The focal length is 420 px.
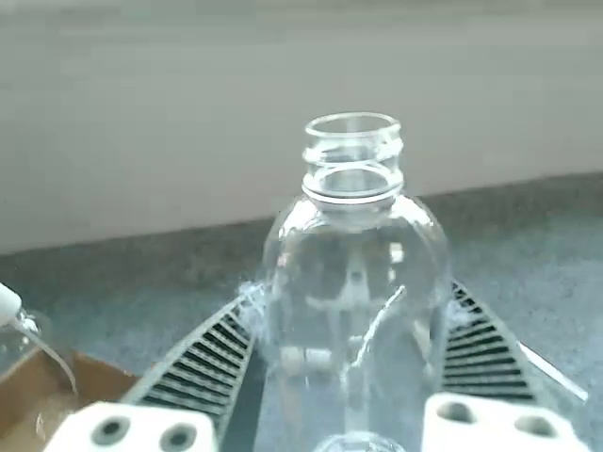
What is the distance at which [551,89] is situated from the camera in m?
0.507

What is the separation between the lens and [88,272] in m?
0.449

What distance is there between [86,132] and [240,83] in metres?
0.160

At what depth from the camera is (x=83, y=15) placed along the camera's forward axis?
36.5 cm

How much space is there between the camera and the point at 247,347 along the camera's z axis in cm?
10.9

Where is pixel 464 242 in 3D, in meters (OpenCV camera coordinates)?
(0.180, 0.018, 0.468)

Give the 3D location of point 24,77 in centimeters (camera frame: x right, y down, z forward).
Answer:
(-24.9, -13.4, 38.4)

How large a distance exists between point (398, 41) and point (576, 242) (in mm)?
287

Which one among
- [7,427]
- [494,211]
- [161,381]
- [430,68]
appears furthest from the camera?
[494,211]

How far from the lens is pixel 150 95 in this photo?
1.366 ft

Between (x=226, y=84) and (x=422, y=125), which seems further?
(x=422, y=125)

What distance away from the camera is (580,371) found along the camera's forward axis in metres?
0.331

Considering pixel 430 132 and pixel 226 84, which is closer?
pixel 226 84

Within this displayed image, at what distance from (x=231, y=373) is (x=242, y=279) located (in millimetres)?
339

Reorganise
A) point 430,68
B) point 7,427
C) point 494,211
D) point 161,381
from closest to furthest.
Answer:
point 161,381 → point 7,427 → point 430,68 → point 494,211

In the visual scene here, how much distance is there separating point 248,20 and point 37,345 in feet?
1.045

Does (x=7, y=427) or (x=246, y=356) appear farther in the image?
(x=7, y=427)

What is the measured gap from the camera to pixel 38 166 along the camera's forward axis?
0.431 metres

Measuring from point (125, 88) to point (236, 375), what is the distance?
0.383 metres

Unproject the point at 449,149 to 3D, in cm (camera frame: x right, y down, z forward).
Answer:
(18.3, -9.4, 52.3)

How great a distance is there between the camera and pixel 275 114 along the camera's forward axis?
0.454 meters

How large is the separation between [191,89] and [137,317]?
22.5 cm

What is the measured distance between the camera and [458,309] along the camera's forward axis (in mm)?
113
